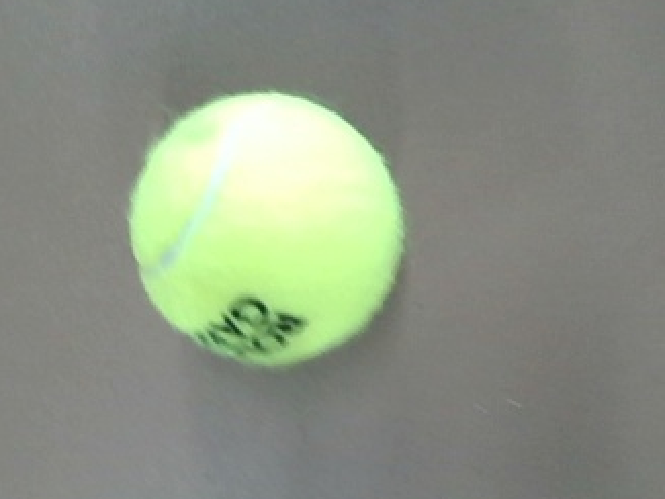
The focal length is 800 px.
Euclidean pixel (154, 25)–the ball at (267, 230) (centimeters): 9
deeper of pixel (156, 174) and pixel (571, 234): pixel (571, 234)
the ball at (267, 230) camera depth (centimeters): 17
pixel (154, 25) depth value (centimeters): 22
pixel (199, 268) or pixel (283, 434) in front: pixel (199, 268)
